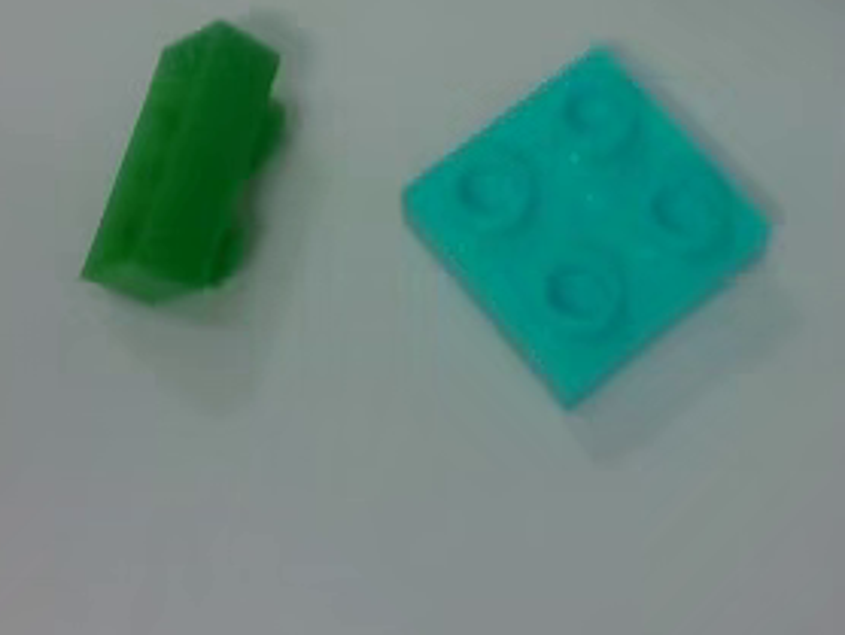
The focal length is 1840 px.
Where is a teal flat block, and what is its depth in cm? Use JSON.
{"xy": [588, 220], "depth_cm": 21.6}
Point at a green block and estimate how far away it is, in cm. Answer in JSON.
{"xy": [180, 162], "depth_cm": 21.4}
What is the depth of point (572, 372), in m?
0.21
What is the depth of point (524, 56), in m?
0.23
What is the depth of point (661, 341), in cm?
21.6
